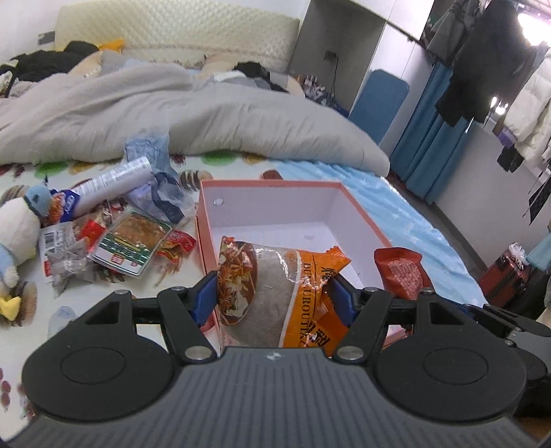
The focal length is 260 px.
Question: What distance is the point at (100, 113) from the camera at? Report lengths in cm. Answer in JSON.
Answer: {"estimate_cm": 55.6}

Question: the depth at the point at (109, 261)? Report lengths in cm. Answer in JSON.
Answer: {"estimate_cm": 34.8}

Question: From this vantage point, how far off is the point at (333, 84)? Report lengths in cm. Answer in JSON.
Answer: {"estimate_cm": 185.6}

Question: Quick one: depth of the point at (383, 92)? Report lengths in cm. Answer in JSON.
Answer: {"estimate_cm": 150.4}

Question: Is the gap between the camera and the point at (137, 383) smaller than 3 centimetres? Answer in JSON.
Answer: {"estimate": false}

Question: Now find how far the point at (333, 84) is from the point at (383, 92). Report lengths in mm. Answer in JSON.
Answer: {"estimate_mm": 492}

